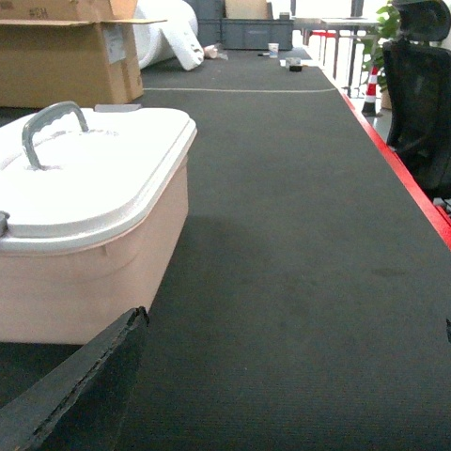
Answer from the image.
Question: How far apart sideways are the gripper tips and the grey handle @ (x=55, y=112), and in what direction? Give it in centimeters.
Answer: Left: 22.6 centimetres.

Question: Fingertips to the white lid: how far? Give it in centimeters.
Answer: 28.4 centimetres.

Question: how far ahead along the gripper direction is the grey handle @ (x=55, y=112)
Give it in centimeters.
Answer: 31.6 centimetres.

